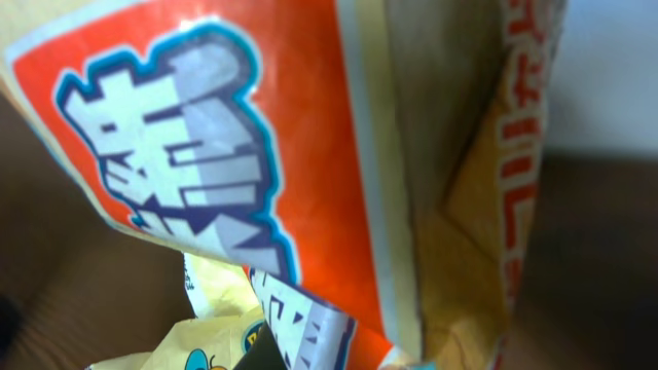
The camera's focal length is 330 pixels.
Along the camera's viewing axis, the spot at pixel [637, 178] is 29.5 centimetres out.
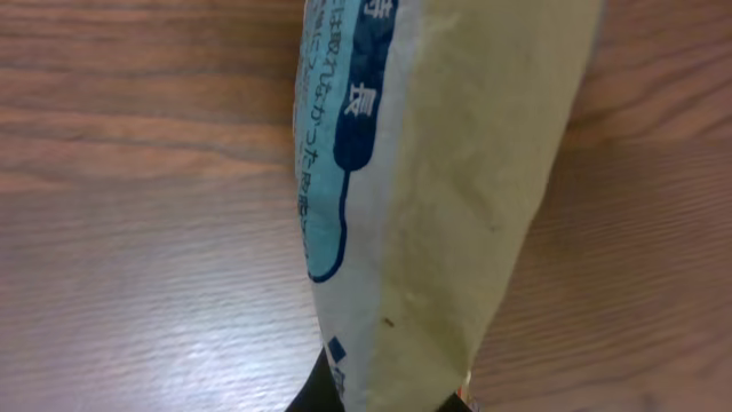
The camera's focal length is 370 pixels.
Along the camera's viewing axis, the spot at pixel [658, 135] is 25.2 centimetres out.
